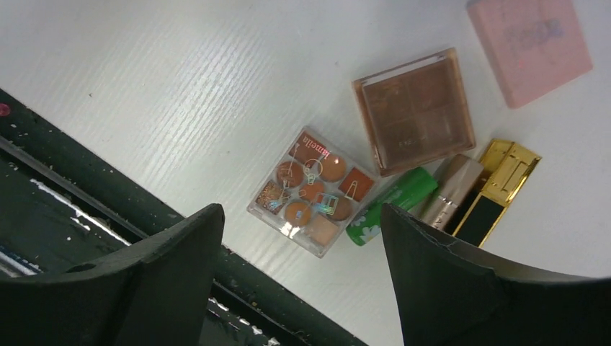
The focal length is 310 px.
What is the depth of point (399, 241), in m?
0.120
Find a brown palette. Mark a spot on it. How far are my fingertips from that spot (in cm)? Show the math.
Where the fingertips would meet: pixel (300, 209), depth ≈ 15.0 cm
Brown palette: pixel (315, 191), depth ≈ 21.7 cm
Ahead = object depth − fingertip depth = 21.7 − 15.0 = 6.7 cm
Right of the fingertips ≈ 0.9 cm
Down from the fingertips ≈ -0.5 cm
Distance = √(ahead² + right² + down²) = √(6.7² + 0.9² + (-0.5)²) = 6.8 cm
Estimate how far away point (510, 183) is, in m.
0.200
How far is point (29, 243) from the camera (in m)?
0.224
